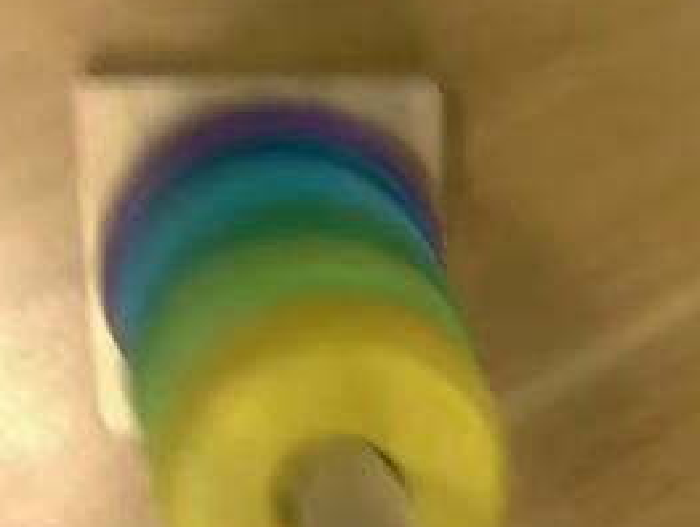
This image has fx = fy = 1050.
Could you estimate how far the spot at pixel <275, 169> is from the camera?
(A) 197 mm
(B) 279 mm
(A) 197 mm
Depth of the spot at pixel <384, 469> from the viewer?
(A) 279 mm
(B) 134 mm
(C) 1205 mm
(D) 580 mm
(B) 134 mm
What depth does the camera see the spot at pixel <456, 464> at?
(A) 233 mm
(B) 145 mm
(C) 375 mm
(B) 145 mm
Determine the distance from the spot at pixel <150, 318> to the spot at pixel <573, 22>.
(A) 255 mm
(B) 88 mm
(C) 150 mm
(C) 150 mm
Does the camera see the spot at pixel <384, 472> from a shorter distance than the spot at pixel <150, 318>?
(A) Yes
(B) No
(A) Yes
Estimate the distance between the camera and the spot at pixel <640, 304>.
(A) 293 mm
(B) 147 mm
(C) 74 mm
(A) 293 mm
